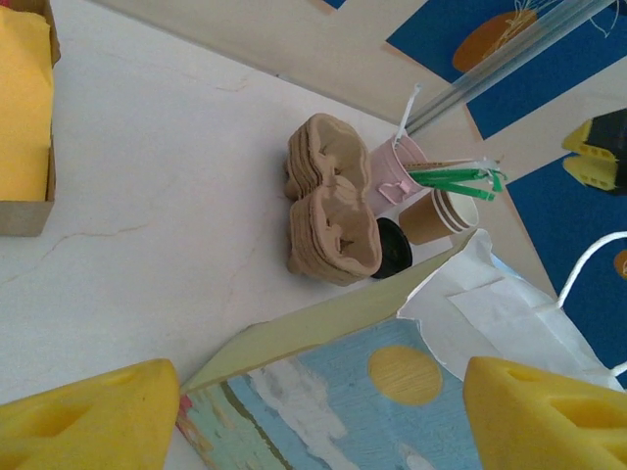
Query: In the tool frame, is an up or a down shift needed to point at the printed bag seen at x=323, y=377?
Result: To aim directly at the printed bag seen at x=323, y=377, the end effector must shift, in its own frame, down.
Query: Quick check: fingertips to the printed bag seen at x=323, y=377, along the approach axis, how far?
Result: In the gripper's forward direction, the gap from the tips to the printed bag seen at x=323, y=377 measures 6.5 cm.
